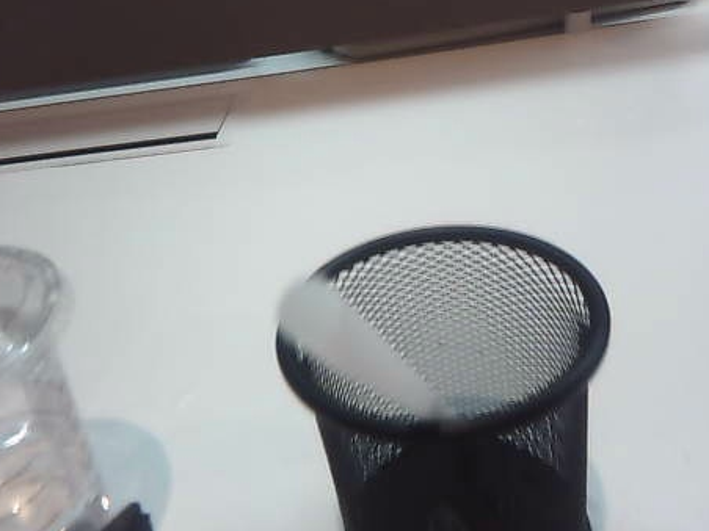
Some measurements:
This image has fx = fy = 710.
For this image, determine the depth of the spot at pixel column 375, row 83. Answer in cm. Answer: 62.8
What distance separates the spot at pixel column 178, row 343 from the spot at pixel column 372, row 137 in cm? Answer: 24.2
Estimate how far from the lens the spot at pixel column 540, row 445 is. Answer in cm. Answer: 18.0
